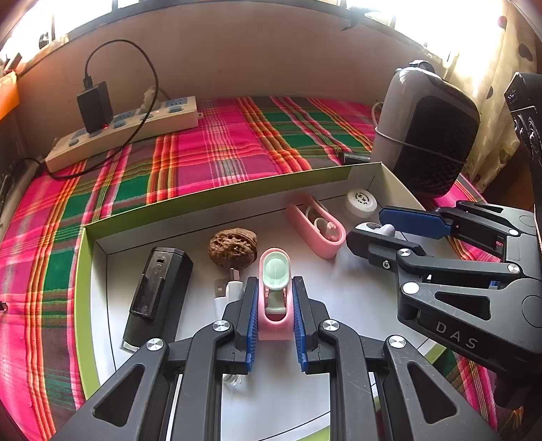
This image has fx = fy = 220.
Which lies at the greater depth: the point at (302, 235) or the point at (281, 268)? Reply in plain English. It would be the point at (302, 235).
Which lies at the greater depth: the point at (458, 210) or the point at (304, 320)? Reply in plain English. It would be the point at (458, 210).
Which lies at the greater depth: the point at (311, 137) or the point at (182, 320)? Reply in plain English. It would be the point at (311, 137).
please estimate depth for the point at (285, 407)
Reply in plain English. It's roughly 84 mm from the lens.
Determine the distance from the point at (458, 210) to the point at (302, 235). Reply in plain English. ~122 mm
